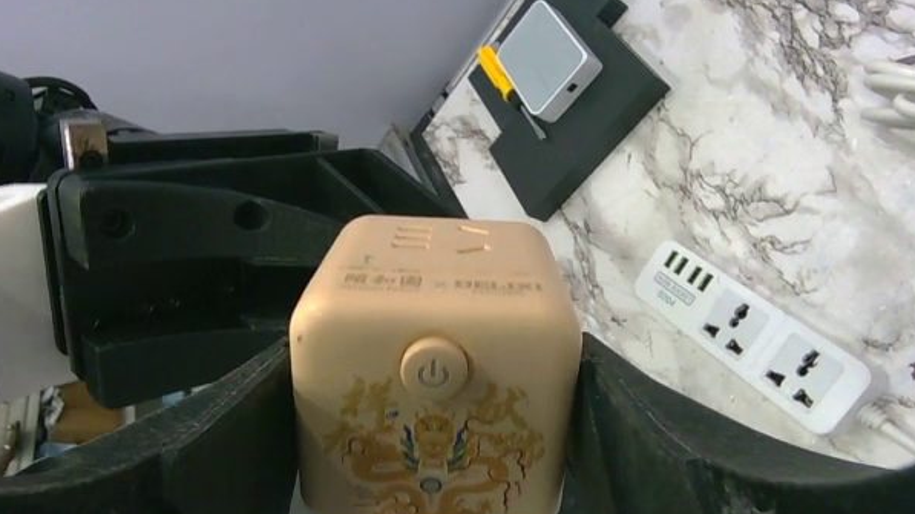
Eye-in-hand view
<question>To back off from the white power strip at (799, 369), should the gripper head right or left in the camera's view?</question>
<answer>left</answer>
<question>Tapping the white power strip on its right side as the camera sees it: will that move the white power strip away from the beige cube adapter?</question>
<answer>no</answer>
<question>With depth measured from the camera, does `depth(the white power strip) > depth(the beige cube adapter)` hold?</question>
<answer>yes</answer>
